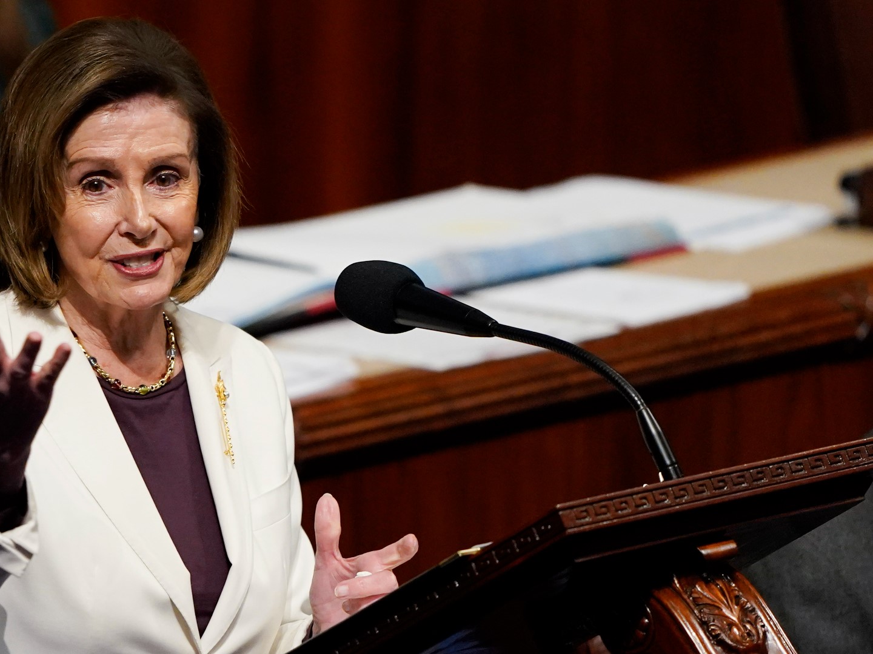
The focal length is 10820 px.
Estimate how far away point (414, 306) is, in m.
8.653
